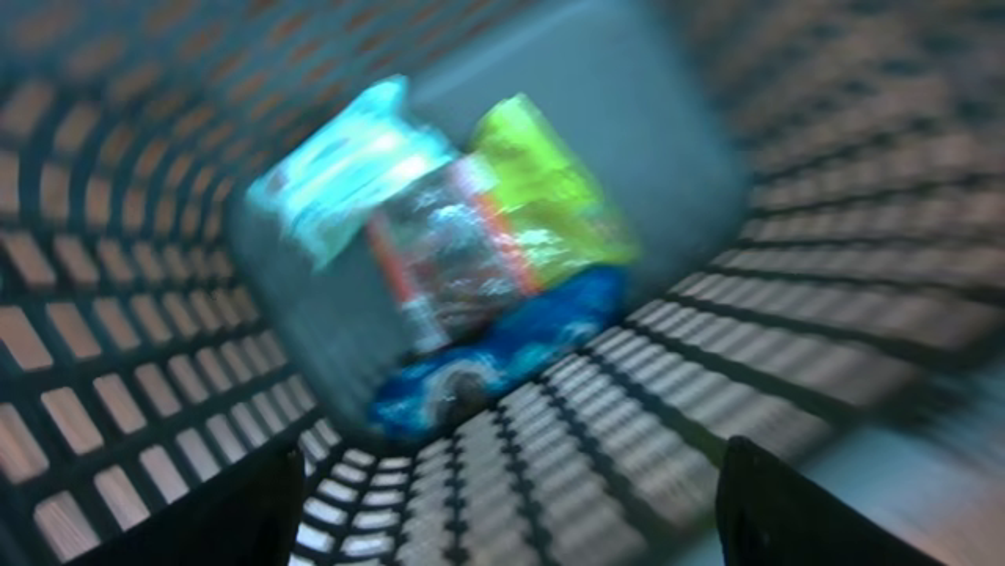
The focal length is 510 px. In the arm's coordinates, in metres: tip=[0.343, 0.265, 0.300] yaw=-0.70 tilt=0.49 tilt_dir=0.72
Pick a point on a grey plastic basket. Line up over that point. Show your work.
Grey plastic basket: at (193, 352)
Where the gripper would land: (473, 343)
Error right in the image ~ -0.154 m
Error up in the image ~ 0.000 m
Image right, in the arm's axes = (cos(yaw), sin(yaw)) = (cos(-0.70), sin(-0.70)) = (0.765, -0.644)
Image up, in the arm's axes = (-sin(yaw), cos(yaw)) = (0.644, 0.765)
Move = error right * image right + error up * image up = -0.154 * (0.765, -0.644) + 0.000 * (0.644, 0.765) = (-0.118, 0.099) m
Target = tip + move = (0.343, 0.265) + (-0.118, 0.099) = (0.225, 0.364) m
Length of the move = sqrt((-0.118)**2 + 0.099**2) = 0.154 m
Lined up before moving (within 0.02 m)? 0.154 >= 0.02, so no
